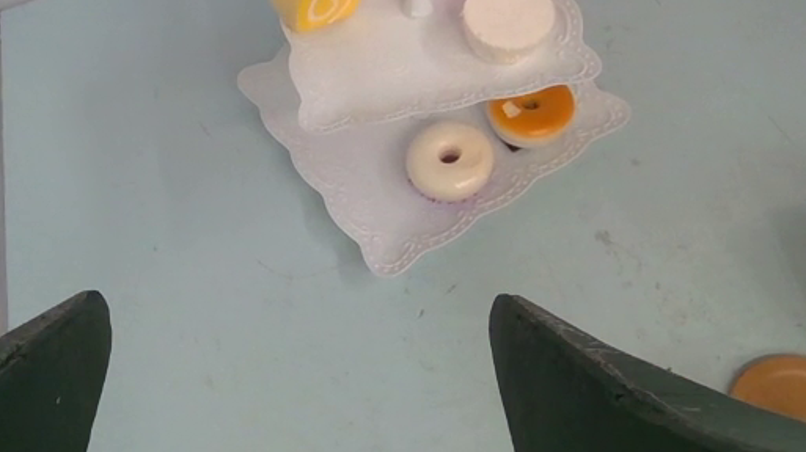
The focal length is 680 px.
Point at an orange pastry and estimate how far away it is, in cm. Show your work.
Location: (530, 113)
Edge pixels: (494, 128), (575, 110)
Size in pixels = √((575 - 494)² + (128 - 110)²) = 83 px
Actual size ≈ 6.4 cm
Distance from the camera = focal length · actual size / size in pixels = 680 · 6.4 / 83 = 52.4 cm
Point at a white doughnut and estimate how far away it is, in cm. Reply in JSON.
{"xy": [450, 159], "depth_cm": 54.1}
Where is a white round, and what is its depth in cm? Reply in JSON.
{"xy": [508, 18], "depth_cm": 42.7}
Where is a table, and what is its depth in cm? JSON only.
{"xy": [296, 320], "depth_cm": 53.9}
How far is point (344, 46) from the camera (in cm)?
45.7
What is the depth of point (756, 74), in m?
0.546
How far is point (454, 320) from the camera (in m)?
0.516
